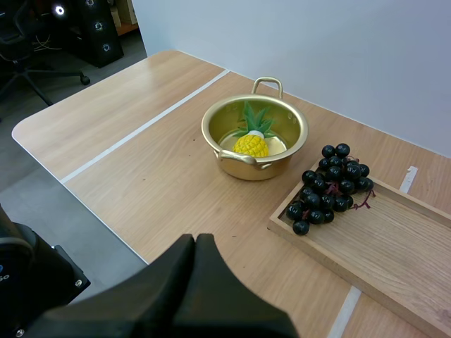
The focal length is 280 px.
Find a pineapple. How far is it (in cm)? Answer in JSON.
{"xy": [251, 144], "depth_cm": 41.5}
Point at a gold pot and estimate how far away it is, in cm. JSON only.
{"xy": [278, 164], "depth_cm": 41.0}
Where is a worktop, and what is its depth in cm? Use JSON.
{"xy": [141, 141], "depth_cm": 51.1}
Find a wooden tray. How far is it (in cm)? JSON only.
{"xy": [394, 246], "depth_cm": 35.4}
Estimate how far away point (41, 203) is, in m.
1.281
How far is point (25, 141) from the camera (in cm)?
51.6
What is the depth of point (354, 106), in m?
0.522
